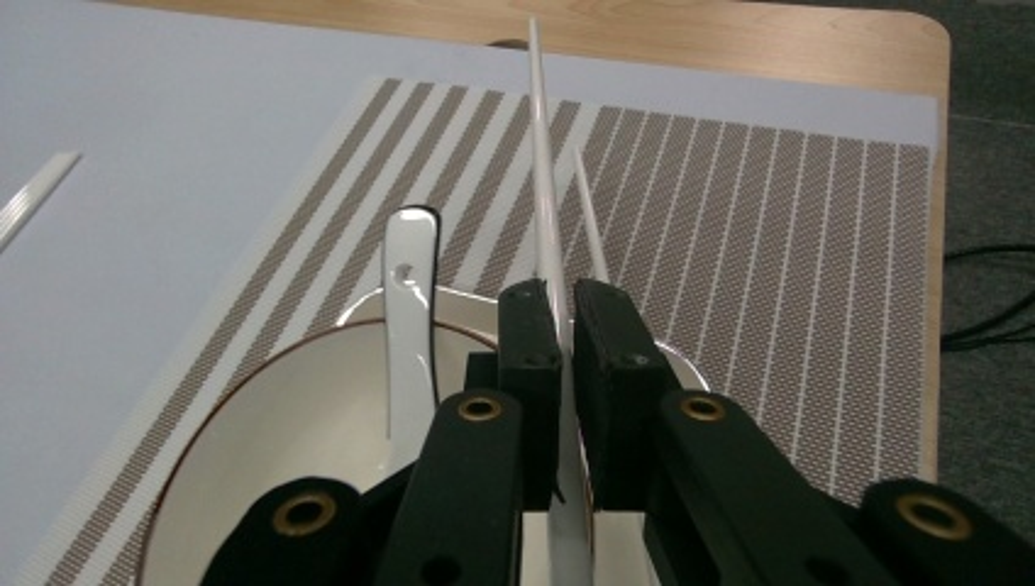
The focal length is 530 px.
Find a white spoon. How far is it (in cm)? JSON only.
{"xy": [408, 318], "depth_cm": 15.0}
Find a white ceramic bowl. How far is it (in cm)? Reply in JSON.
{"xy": [274, 470], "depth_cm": 16.0}
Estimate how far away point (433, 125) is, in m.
0.297
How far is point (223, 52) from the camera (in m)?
0.372
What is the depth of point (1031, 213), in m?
0.935
